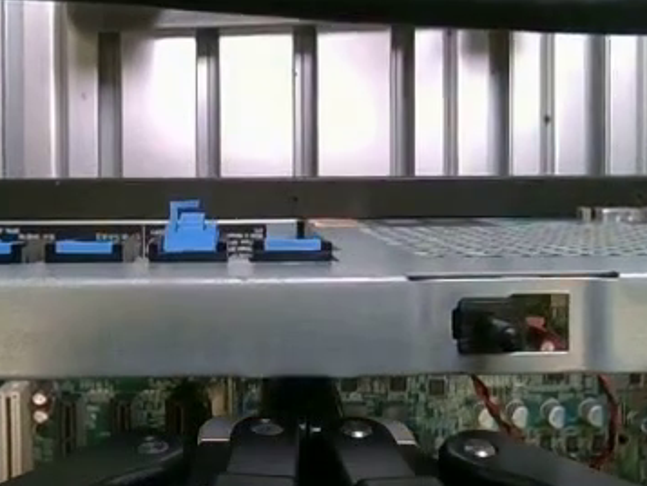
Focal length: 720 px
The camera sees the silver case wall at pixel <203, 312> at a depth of twelve centimetres.
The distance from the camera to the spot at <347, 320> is twelve centimetres.
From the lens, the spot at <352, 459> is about eleven centimetres away.
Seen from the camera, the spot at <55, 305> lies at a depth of eleven centimetres.
